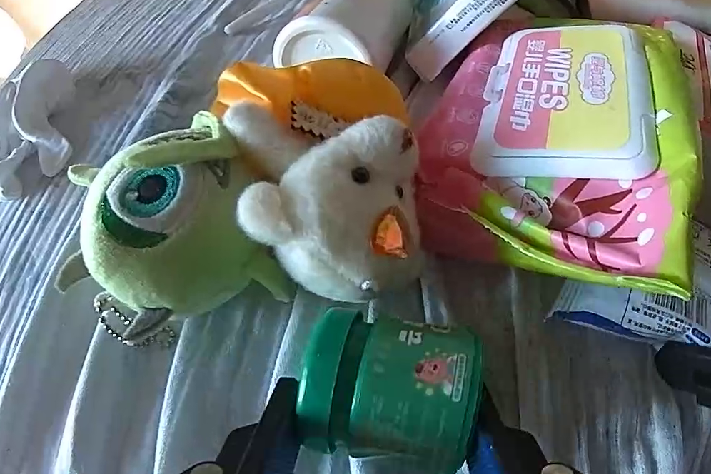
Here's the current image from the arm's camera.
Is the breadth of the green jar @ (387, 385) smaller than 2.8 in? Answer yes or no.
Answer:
Yes.
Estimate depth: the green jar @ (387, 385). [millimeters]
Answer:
102
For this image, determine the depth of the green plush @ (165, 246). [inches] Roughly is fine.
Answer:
5
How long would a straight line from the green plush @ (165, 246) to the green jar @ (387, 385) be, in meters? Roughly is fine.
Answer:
0.08
